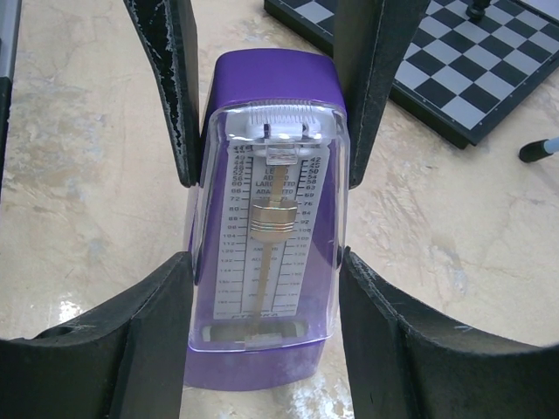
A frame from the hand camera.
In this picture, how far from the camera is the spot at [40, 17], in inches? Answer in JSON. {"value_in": 16.6}
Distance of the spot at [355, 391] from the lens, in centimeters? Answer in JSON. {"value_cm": 11.5}
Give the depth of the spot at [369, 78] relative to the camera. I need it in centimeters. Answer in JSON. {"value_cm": 11.0}
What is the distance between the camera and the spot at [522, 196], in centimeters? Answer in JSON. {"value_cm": 37.1}
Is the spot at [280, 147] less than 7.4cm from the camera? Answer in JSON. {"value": false}
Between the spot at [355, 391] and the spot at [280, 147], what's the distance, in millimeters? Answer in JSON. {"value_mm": 77}
